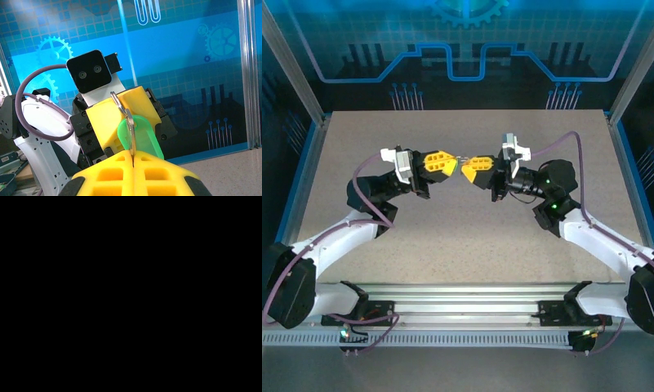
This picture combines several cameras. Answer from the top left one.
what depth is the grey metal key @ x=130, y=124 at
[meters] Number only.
0.089

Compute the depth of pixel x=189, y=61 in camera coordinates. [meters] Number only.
0.697

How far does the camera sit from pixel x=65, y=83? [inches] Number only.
27.2

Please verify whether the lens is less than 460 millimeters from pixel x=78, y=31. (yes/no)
No

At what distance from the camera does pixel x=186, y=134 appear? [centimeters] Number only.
75.5

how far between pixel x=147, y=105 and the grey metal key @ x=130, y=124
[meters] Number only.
0.033

